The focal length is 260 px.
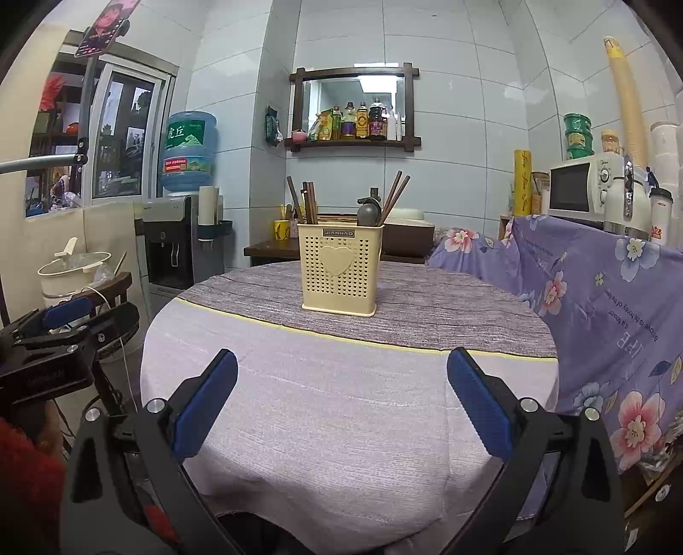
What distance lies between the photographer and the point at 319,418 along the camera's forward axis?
218 millimetres

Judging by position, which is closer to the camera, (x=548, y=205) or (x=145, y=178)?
(x=548, y=205)

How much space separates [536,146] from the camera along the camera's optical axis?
103.8 cm

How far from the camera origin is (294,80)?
1.28 m

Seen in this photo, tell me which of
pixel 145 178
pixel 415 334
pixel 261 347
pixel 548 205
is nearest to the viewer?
pixel 261 347

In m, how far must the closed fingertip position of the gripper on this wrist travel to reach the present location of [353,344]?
0.24

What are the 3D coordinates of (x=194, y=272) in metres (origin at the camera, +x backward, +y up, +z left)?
(-1.022, 0.015, 0.649)

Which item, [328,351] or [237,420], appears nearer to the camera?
[237,420]

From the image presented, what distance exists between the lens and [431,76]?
1.15 m

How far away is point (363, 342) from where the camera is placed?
0.36 metres

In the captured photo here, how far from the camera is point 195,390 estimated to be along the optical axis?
0.07 m

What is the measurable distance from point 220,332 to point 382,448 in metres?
0.30

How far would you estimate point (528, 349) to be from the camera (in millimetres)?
312

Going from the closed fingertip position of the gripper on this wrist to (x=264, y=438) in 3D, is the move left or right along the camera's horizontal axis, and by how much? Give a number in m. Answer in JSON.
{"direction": "left", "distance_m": 0.069}

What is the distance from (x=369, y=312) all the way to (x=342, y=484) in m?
0.32

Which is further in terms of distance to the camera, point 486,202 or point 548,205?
point 486,202

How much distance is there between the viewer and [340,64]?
4.049ft

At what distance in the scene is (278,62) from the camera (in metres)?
1.11

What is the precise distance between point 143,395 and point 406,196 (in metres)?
1.43

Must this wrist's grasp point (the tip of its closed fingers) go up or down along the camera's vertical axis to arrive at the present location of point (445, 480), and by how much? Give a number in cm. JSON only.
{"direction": "down", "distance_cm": 11.9}

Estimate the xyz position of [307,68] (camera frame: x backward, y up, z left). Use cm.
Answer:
(-127.7, 131.3, 22.2)

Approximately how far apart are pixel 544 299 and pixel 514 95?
1.28m

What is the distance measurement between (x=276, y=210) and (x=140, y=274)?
82.5 centimetres

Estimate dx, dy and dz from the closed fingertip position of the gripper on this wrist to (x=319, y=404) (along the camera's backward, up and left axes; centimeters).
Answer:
(-10.9, -9.2, 2.4)

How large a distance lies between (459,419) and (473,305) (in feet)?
1.09

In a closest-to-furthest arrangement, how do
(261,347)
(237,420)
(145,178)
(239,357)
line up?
(237,420)
(239,357)
(261,347)
(145,178)

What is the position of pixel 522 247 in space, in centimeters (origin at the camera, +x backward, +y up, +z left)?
(-98.5, 12.8, -81.8)
